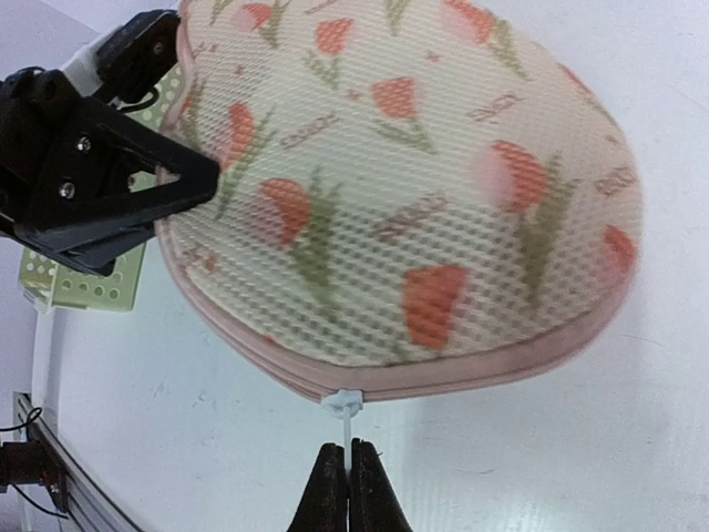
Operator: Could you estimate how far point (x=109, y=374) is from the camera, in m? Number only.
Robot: 0.320
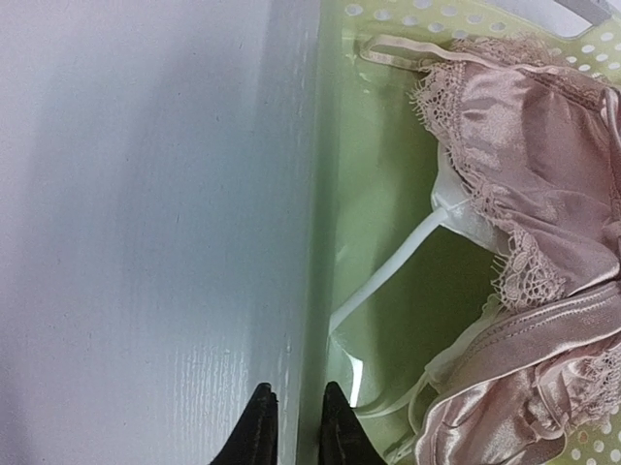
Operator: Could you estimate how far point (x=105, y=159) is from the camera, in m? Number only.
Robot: 0.144
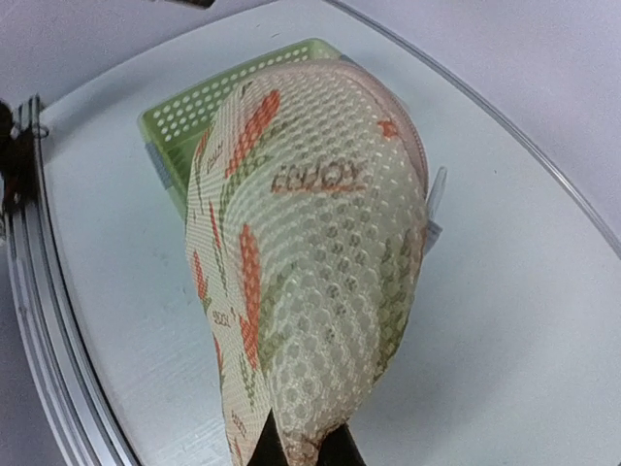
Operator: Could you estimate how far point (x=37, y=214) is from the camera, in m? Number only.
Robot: 0.400
